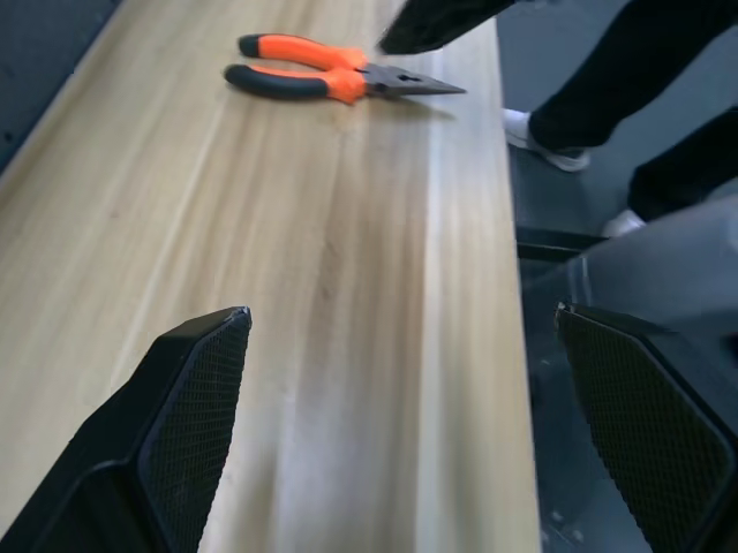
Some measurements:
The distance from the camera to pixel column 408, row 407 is 21.3 cm.
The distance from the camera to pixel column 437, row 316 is 24.0 cm.
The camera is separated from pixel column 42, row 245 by 22.9 cm.
